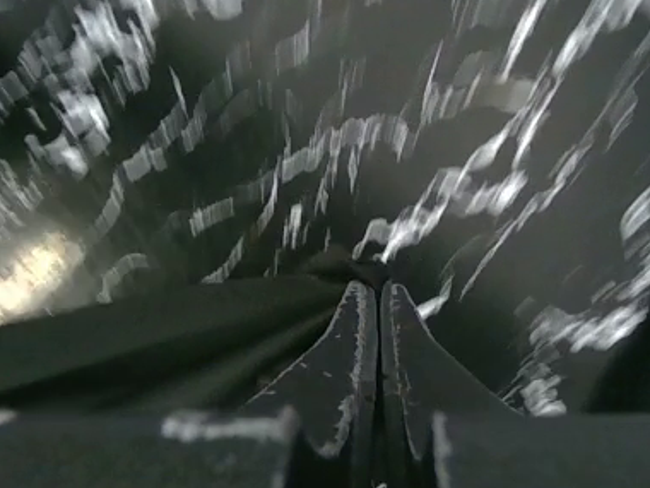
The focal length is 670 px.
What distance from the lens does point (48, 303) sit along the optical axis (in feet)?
1.244

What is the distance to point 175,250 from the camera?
38.6 centimetres

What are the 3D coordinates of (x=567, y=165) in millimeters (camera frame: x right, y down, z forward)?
(151, -49, 404)

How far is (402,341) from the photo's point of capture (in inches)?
4.22

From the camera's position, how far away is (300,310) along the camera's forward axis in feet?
1.155

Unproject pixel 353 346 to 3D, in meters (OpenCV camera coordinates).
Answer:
(0.005, 0.016, 0.106)

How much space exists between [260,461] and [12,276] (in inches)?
15.10

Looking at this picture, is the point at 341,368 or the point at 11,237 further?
the point at 11,237

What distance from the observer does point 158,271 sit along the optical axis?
0.384 meters

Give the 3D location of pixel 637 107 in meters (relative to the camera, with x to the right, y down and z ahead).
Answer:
(0.201, -0.088, 0.412)

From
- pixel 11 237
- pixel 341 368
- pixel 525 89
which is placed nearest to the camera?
pixel 341 368

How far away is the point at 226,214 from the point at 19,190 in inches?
4.51

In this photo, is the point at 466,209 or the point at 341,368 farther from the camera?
the point at 466,209

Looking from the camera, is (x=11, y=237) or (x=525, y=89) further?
(x=525, y=89)

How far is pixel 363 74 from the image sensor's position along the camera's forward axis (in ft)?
1.333

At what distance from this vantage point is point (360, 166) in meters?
0.398

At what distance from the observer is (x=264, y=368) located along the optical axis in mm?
338

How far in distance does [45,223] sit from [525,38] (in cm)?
30.9

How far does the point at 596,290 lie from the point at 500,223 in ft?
0.233

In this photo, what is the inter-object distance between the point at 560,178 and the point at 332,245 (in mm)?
147

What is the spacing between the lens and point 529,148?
40.5cm

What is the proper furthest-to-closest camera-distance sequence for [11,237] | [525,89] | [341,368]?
[525,89] > [11,237] > [341,368]

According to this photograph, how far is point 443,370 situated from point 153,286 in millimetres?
308
